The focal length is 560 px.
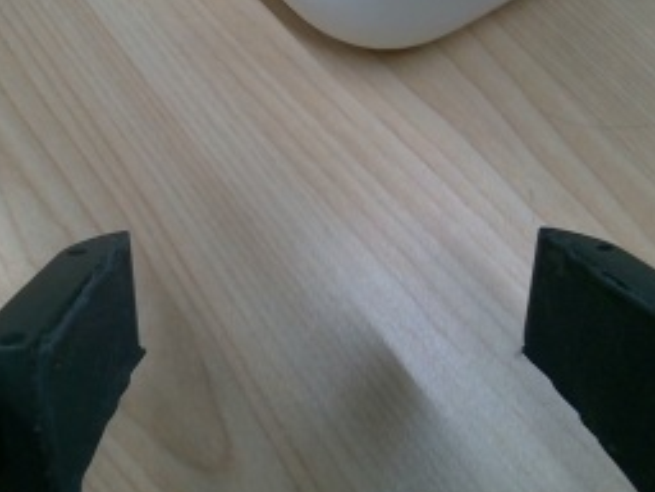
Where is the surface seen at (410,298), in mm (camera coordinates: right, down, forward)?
(19, 12, 133)

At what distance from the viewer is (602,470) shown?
0.430ft

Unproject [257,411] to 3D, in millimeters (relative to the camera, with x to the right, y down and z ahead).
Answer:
(-15, 34, 115)

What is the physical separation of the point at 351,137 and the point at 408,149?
0.01 m

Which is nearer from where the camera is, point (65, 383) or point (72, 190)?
point (65, 383)

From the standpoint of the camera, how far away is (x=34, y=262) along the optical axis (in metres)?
0.11

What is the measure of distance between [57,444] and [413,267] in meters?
0.09

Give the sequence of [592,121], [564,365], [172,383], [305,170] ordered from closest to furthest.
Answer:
[564,365], [172,383], [305,170], [592,121]

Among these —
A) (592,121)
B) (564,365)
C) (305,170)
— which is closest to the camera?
(564,365)

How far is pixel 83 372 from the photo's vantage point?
7.1cm

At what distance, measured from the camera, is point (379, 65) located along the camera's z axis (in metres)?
0.15

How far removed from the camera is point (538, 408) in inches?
5.19

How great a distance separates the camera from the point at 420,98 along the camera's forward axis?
0.507ft

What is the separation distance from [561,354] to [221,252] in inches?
2.79

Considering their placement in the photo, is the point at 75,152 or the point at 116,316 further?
the point at 75,152

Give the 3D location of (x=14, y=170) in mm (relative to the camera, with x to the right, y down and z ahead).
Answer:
(-69, -17, 117)

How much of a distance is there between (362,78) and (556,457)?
10.4 centimetres

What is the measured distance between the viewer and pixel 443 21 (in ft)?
0.48

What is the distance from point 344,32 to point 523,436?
107 millimetres

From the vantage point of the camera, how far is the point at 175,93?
135 mm

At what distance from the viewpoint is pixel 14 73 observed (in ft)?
0.41

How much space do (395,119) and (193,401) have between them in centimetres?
8.8

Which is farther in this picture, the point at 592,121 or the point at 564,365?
the point at 592,121
